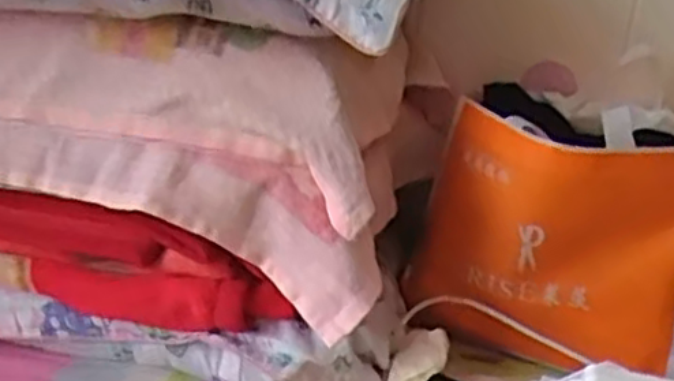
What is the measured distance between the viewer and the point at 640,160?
0.76 m

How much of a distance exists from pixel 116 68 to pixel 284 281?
0.747 ft

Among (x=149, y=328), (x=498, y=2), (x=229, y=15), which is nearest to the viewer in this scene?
(x=229, y=15)

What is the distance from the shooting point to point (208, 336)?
79.2 cm

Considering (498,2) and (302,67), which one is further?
(498,2)

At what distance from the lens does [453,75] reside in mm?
928

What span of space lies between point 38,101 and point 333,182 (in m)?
0.27

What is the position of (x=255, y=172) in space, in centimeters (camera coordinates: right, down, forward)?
(-6.6, -1.4, 72.6)

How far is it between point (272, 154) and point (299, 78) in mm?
66

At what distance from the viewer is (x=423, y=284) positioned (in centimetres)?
85.1

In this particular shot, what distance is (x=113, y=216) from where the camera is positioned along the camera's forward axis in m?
0.77

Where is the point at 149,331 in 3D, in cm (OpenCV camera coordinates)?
(-16.8, 12.7, 80.3)

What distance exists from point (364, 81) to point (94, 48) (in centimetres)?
23.4

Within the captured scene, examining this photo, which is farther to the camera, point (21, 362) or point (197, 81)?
point (21, 362)

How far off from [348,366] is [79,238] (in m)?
0.26

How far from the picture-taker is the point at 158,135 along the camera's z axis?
747 millimetres

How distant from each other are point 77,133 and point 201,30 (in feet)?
0.46

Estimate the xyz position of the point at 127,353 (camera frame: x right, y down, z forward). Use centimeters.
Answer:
(-19.3, 15.0, 82.6)

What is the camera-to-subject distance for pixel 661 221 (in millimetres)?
784

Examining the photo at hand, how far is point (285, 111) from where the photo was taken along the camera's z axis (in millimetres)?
722

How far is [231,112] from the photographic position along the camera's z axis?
2.371ft

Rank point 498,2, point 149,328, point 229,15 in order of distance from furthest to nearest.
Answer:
point 498,2 → point 149,328 → point 229,15

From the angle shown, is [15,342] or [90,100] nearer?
[90,100]
